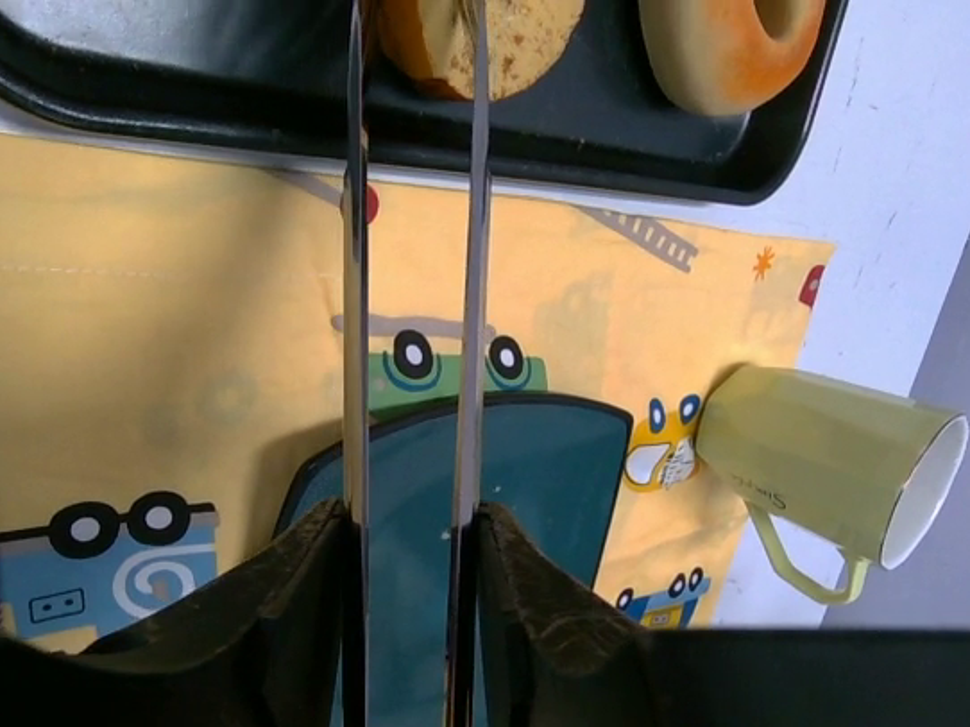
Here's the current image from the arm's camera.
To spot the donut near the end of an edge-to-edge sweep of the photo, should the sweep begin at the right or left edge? left
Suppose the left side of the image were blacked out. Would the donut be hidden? no
